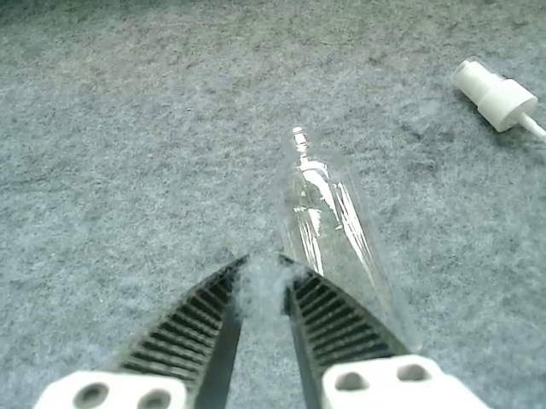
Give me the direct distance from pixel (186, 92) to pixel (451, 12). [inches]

7.1

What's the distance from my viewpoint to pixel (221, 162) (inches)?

8.6

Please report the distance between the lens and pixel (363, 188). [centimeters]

20.3

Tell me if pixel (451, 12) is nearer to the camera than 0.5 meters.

Yep

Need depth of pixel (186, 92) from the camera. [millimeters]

246

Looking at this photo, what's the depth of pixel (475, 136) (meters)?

0.210

